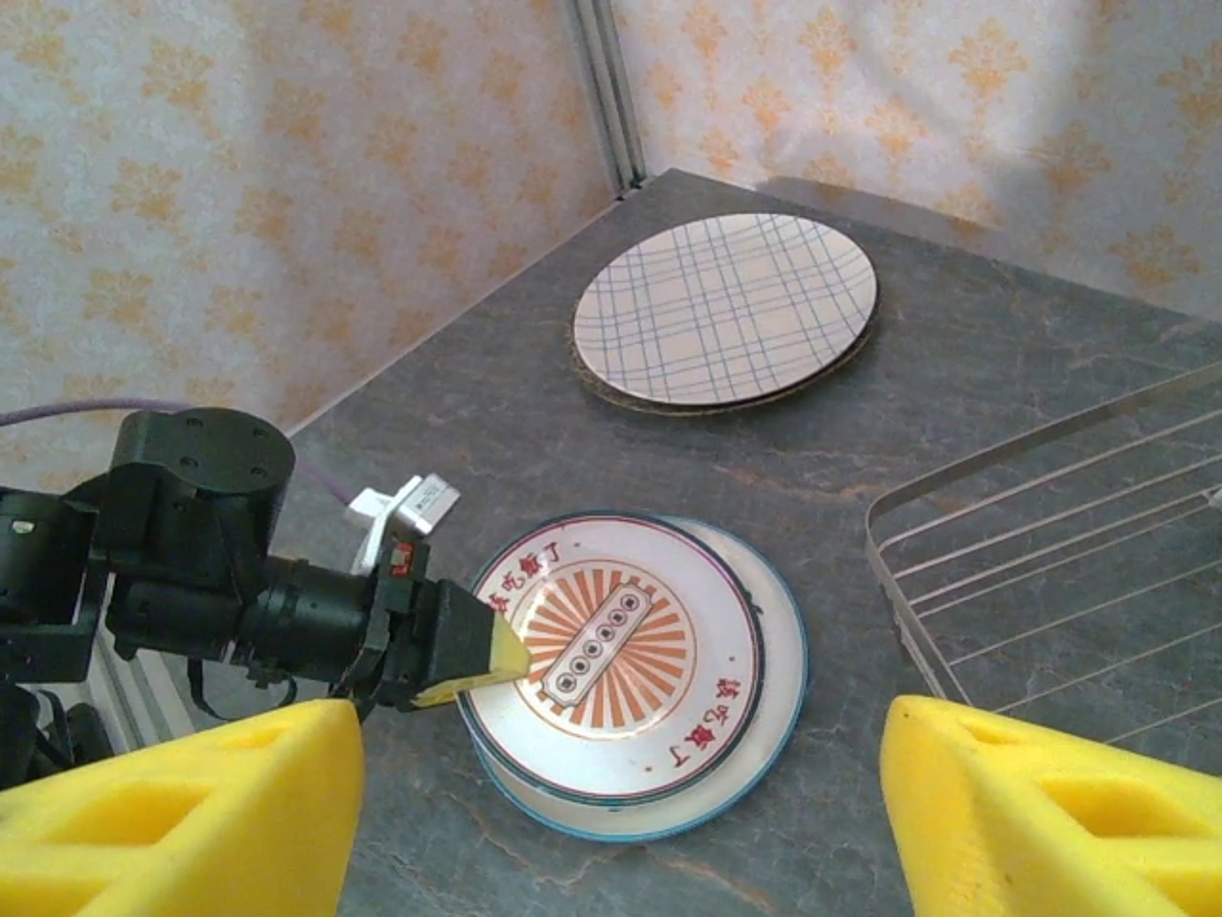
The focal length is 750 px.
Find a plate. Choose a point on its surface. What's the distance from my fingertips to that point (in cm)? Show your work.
Where the fingertips would meet: pixel (621, 733), depth: about 9.3 cm
Plate: pixel (638, 625), depth: about 45.7 cm
Ahead = object depth - fingertip depth = 45.7 - 9.3 = 36.4 cm
Right of the fingertips: about 1.2 cm
Down from the fingertips: about 7.1 cm
Total distance = sqrt(ahead^2 + right^2 + down^2) = sqrt(36.4^2 + 1.2^2 + 7.1^2) = 37.1 cm
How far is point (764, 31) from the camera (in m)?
0.667
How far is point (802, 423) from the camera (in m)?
0.562
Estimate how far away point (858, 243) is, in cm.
69.4
